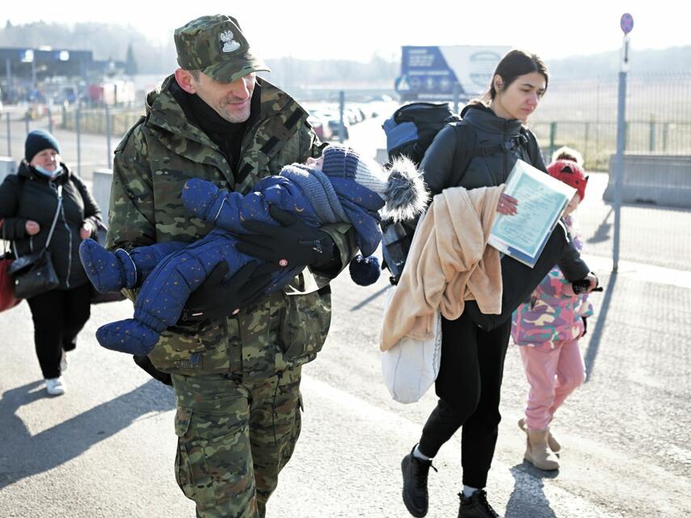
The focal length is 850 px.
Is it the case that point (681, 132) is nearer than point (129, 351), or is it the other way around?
point (129, 351)

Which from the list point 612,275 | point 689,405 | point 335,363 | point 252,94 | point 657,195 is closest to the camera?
point 252,94

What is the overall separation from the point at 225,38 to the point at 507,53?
160 centimetres

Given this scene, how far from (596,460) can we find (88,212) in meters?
3.90

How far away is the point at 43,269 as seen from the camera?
5827mm

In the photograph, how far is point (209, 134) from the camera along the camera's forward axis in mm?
2953

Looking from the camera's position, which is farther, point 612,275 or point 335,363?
point 612,275

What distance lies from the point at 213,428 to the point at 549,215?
1.69m

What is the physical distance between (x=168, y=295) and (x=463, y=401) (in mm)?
1648

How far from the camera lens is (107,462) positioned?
472cm

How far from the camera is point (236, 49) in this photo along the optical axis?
2.85m

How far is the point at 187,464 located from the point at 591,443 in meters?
2.70

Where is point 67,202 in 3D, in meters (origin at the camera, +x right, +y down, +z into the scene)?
(-1.95, -0.40, 5.99)

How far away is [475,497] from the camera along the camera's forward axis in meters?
3.88

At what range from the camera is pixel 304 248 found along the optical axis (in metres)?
2.76

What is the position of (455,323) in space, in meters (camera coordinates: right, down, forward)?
(0.49, 0.28, 3.73)

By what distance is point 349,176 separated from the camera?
2826 millimetres

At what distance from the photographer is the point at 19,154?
27.6 metres

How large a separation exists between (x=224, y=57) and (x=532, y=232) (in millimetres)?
1557

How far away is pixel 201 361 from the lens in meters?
2.90

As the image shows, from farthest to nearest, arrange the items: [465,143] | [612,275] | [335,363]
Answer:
[612,275] → [335,363] → [465,143]

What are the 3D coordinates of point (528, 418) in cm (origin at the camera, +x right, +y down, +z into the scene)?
(98, 85, 450)
